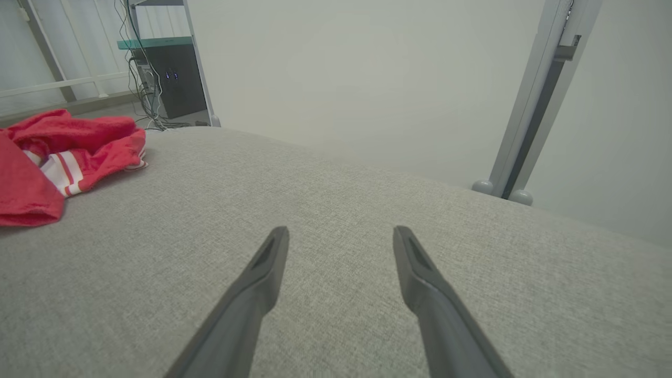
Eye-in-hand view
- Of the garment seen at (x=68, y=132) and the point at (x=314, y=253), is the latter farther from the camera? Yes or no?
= No
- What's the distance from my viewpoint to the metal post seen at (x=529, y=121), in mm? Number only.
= 448
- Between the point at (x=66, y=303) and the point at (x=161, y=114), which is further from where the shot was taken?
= point at (x=161, y=114)
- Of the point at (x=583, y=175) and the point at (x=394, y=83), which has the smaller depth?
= point at (x=583, y=175)
